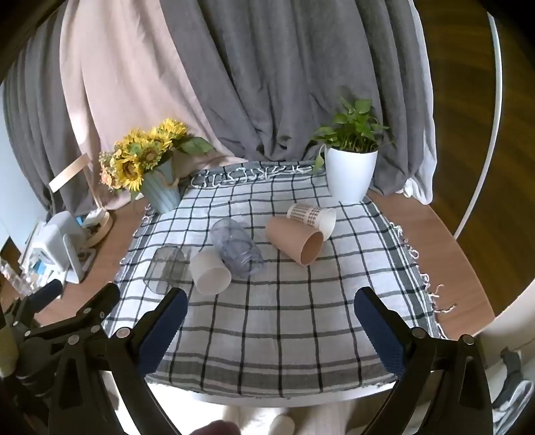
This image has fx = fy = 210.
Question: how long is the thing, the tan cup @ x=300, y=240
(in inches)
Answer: 4.8 inches

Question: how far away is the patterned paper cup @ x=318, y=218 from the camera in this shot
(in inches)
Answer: 16.1 inches

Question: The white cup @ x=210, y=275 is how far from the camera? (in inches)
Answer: 13.6 inches

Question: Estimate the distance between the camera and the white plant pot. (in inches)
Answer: 18.1 inches

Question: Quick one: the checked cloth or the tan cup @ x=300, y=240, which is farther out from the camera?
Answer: the tan cup

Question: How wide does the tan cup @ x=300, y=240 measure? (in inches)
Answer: 2.6 inches

